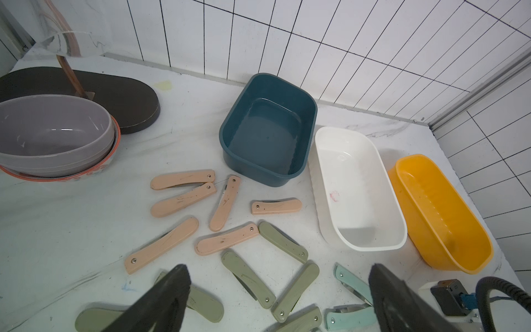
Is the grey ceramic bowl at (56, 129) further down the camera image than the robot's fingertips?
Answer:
No
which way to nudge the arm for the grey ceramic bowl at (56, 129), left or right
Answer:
Left
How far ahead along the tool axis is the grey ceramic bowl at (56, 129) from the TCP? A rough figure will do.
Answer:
7 in
